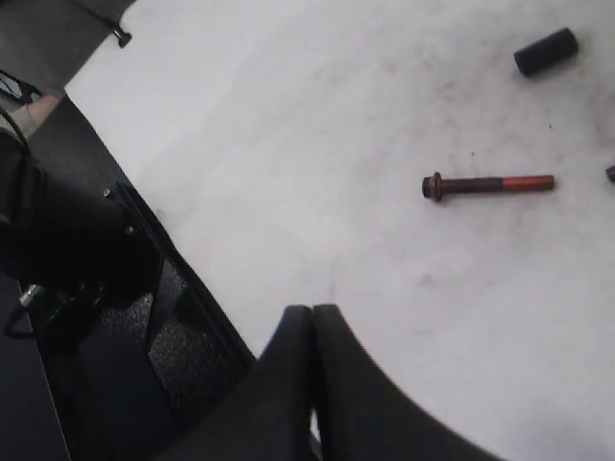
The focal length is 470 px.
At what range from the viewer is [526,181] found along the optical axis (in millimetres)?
280

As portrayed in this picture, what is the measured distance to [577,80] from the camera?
298 millimetres

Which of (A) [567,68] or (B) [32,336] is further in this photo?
(B) [32,336]

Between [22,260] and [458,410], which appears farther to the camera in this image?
[22,260]

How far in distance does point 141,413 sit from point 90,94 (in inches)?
16.91

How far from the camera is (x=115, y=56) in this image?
623 mm

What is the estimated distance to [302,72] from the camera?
42.9 centimetres

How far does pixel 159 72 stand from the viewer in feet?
1.82

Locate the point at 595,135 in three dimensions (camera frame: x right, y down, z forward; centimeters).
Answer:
(16.6, -4.3, 27.8)

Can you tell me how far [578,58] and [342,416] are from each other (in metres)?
0.31

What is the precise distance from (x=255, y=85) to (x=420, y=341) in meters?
0.29

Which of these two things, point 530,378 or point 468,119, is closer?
point 530,378

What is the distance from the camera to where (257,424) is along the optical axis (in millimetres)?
69

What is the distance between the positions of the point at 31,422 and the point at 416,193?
0.40 m

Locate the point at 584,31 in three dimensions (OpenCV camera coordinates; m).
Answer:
(0.177, -0.116, 0.308)

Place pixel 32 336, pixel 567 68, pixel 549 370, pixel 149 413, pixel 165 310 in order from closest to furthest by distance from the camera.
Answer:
pixel 549 370 → pixel 567 68 → pixel 149 413 → pixel 165 310 → pixel 32 336

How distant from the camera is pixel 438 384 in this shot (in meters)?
0.27

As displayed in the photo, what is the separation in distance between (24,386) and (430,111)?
1.480 feet

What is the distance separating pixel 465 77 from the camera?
0.34 meters

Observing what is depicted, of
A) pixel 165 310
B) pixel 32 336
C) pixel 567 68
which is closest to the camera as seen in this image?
pixel 567 68

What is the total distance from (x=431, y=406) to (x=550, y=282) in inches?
3.72

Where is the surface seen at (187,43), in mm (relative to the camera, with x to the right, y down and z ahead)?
(-141, -191, 547)

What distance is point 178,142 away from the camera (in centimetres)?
48.3
